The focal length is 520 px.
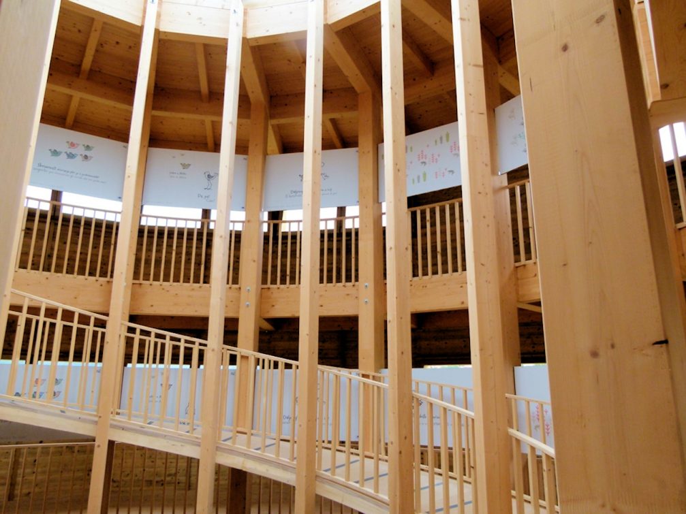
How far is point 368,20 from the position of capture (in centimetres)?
699

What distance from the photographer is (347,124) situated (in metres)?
9.91

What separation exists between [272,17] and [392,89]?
3.58 meters

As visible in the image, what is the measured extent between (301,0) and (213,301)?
4.15 m

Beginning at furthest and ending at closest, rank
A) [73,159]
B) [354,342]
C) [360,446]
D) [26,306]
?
[354,342], [73,159], [26,306], [360,446]

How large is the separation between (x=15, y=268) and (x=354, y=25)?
5.59 meters

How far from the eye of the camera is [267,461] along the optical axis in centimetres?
512

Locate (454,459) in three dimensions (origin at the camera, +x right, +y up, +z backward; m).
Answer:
(0.83, -1.50, -3.85)

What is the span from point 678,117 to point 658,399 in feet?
5.11

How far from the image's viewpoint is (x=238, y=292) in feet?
25.4

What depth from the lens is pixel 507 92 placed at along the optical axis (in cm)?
889

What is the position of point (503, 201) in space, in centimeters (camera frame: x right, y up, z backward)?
(201, 70, -650)

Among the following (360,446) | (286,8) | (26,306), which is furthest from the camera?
(286,8)

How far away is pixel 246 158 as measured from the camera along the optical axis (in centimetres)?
859

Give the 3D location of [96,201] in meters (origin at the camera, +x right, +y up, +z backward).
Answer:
(-4.56, 1.02, -9.62)

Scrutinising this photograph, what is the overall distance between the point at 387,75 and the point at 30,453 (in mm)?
8892

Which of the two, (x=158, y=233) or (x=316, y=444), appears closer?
(x=316, y=444)

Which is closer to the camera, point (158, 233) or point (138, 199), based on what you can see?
point (138, 199)

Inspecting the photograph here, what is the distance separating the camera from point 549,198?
995 millimetres

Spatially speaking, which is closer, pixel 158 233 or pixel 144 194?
pixel 144 194

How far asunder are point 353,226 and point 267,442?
11.0 feet

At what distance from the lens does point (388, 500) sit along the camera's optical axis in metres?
3.95

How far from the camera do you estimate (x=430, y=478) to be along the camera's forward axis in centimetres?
375
